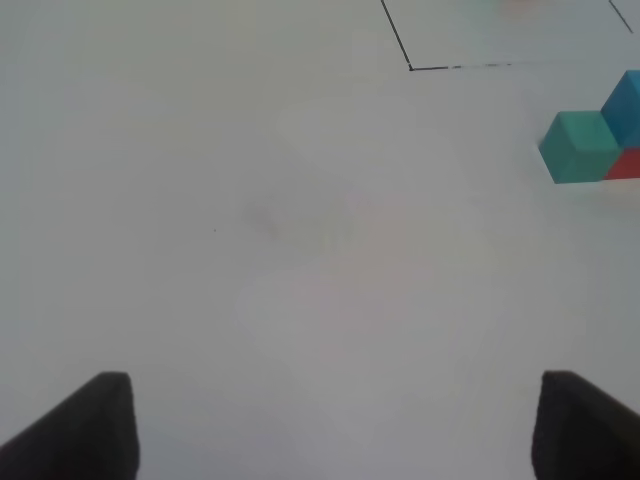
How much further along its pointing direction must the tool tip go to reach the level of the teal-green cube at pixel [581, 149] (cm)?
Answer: 34.0 centimetres
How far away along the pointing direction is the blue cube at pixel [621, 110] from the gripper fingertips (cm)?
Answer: 35.3 centimetres
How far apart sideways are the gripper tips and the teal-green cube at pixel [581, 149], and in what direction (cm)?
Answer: 18.8 centimetres to the right
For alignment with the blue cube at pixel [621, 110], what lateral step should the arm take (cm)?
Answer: 21.8 centimetres to the right
